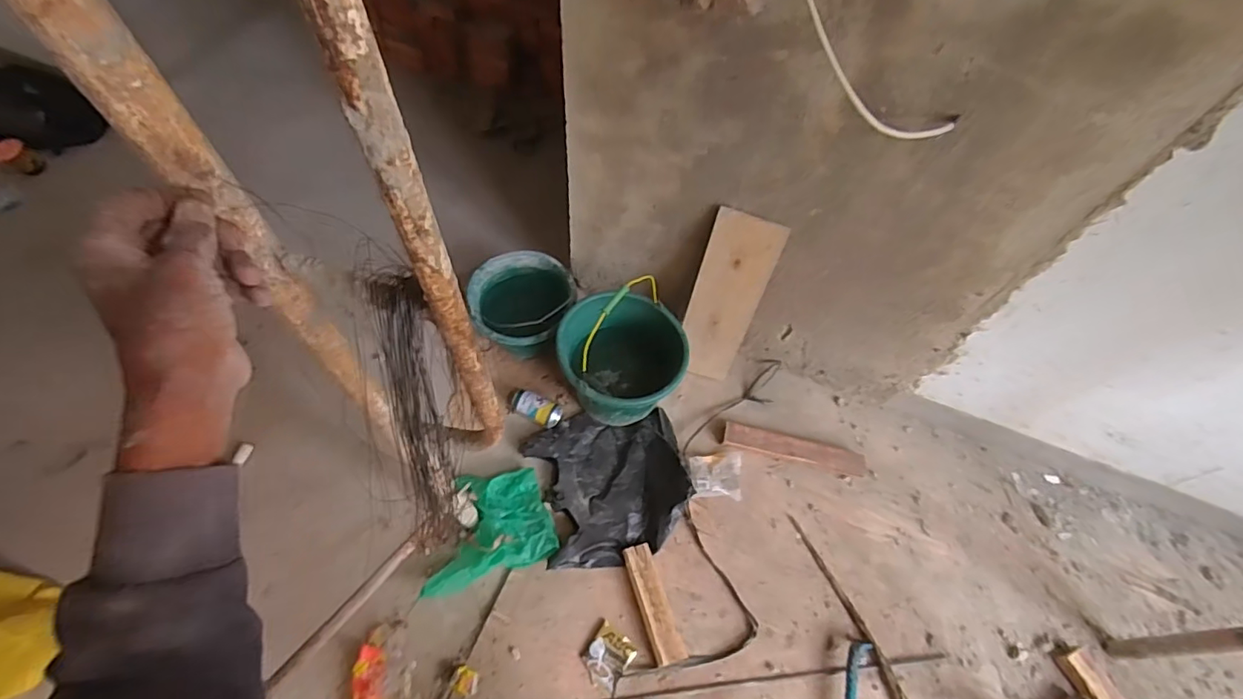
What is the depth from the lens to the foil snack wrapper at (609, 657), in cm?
114.7
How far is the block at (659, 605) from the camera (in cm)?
118.4
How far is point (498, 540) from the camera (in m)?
1.215
